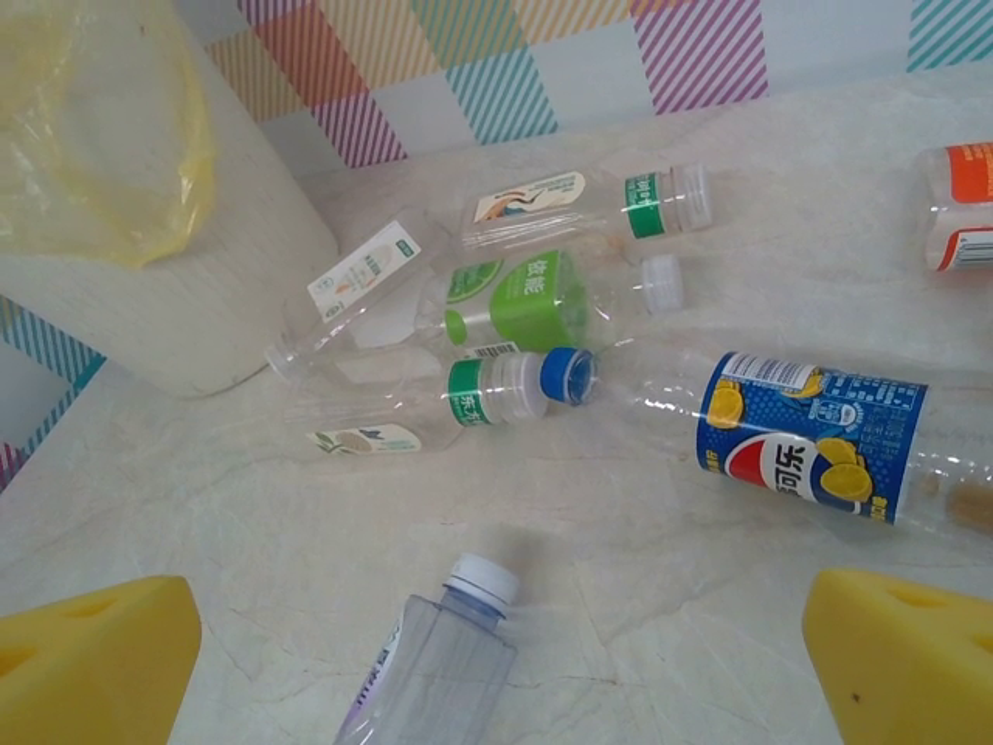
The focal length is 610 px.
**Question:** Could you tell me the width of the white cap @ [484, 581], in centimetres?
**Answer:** 1.7

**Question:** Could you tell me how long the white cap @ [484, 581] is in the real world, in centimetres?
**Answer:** 3.1

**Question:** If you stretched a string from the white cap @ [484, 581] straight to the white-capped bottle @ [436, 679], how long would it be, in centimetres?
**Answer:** 4.5

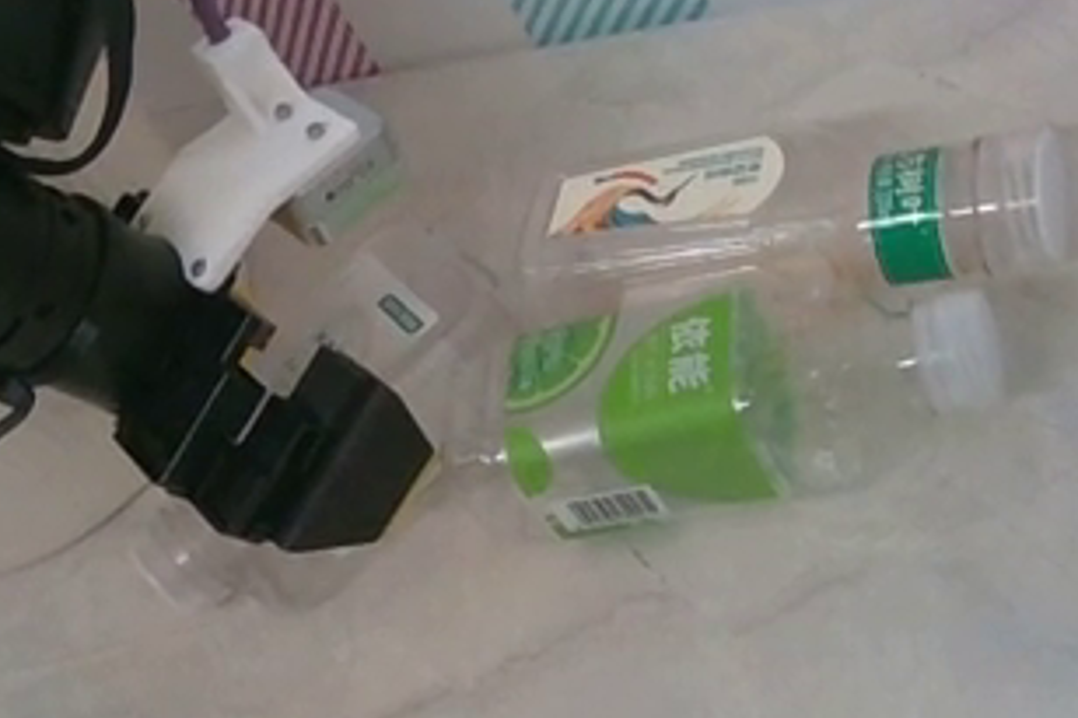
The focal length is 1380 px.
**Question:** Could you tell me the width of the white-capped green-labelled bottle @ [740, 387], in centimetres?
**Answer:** 6.7

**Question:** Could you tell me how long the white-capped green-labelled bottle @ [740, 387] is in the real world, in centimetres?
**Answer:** 13.9

